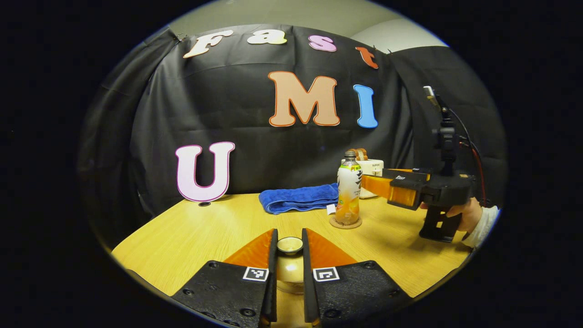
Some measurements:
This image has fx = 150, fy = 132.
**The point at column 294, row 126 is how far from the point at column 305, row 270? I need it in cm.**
66.9

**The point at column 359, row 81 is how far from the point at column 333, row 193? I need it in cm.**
79.1

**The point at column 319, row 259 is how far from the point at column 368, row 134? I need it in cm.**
85.5

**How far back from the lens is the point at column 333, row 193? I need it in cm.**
56.2

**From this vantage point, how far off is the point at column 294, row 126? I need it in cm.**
67.1

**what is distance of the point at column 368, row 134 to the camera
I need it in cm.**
75.1

